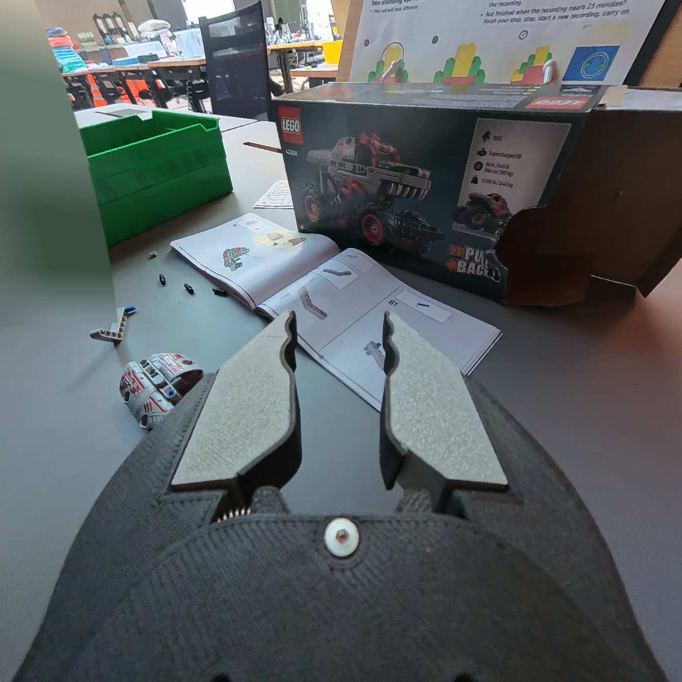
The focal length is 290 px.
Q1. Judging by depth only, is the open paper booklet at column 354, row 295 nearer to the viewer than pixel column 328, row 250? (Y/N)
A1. Y

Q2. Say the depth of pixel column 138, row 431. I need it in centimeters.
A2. 21.0 centimeters

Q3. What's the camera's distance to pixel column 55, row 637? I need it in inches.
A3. 1.6 inches

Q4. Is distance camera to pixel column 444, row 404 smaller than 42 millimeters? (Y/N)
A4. N

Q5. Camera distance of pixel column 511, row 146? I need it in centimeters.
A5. 18.7 centimeters

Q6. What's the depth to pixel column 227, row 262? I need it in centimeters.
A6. 33.5 centimeters

